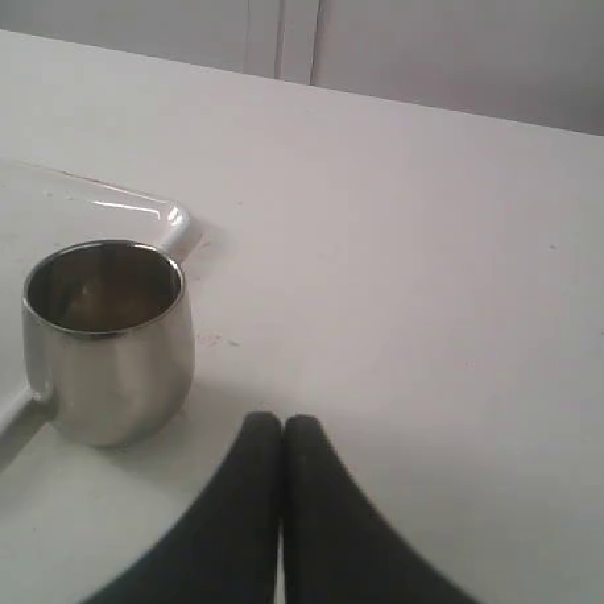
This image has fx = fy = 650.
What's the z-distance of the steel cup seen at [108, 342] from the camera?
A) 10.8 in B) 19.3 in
A) 10.8 in
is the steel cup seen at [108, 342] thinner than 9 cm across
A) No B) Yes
B) Yes
